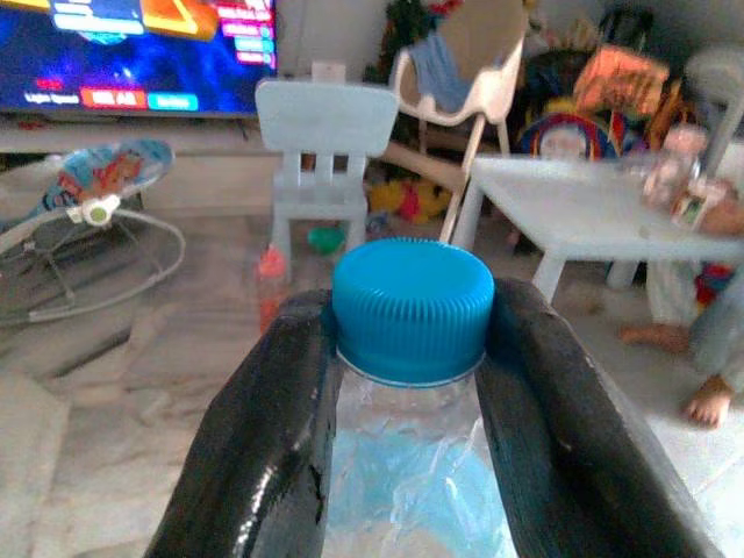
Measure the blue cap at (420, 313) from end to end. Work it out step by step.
Physical size: about 2.8 cm
Endpoints: (333, 304), (489, 320)
Size in pixels = sqrt((489 - 333)^2 + (320 - 304)^2) = 157 px
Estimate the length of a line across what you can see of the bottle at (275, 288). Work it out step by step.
Physical size: about 7.7 cm
Endpoints: (257, 290), (287, 287)
Size in pixels = sqrt((287 - 257)^2 + (290 - 287)^2) = 30 px
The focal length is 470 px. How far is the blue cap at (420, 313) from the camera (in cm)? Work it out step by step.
Distance from the camera = focal length * physical size / size in pixels = 470 * 2.8 / 157 = 8.4 cm
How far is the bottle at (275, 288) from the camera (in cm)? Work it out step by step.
Distance from the camera = focal length * physical size / size in pixels = 470 * 7.7 / 30 = 120.6 cm
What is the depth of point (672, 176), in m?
1.141
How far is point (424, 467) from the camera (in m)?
0.097
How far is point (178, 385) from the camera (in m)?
1.116
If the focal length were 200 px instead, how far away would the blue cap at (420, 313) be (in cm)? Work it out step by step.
Distance from the camera = focal length * physical size / size in pixels = 200 * 2.8 / 157 = 3.6 cm
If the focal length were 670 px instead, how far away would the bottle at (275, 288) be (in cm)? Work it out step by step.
Distance from the camera = focal length * physical size / size in pixels = 670 * 7.7 / 30 = 172.0 cm
